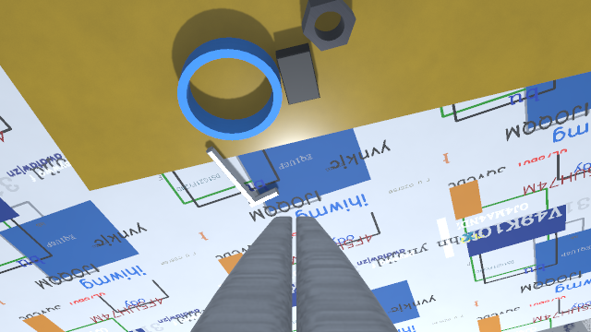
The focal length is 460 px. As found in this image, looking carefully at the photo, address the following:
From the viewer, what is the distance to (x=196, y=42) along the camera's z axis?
0.396 meters

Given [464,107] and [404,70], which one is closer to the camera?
[404,70]

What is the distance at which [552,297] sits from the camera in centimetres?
67.5

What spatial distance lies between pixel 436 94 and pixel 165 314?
46.0 cm

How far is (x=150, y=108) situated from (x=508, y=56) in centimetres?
33.7

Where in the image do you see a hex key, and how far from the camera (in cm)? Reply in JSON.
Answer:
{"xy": [238, 182], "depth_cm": 48.6}

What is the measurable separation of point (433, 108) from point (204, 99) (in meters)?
0.223

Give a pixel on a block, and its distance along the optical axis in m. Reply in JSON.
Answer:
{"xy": [297, 74], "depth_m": 0.403}

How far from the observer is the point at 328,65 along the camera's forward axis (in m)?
0.419

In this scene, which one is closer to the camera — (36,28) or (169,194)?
(36,28)

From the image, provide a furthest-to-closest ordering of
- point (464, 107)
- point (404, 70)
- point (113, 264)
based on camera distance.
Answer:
1. point (113, 264)
2. point (464, 107)
3. point (404, 70)

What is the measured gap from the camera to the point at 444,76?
0.434m

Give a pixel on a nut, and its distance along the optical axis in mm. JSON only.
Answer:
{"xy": [333, 34], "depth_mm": 389}

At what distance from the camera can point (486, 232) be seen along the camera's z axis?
0.576m

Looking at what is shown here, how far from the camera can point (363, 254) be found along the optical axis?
23.04 inches

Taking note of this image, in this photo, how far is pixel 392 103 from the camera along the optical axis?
449 mm

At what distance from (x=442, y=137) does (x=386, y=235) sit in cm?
15.1

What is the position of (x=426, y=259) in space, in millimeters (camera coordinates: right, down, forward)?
(171, 123, 601)

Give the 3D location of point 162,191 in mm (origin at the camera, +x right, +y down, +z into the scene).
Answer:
(-143, 27, 498)

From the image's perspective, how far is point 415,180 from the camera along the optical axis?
51.3 cm
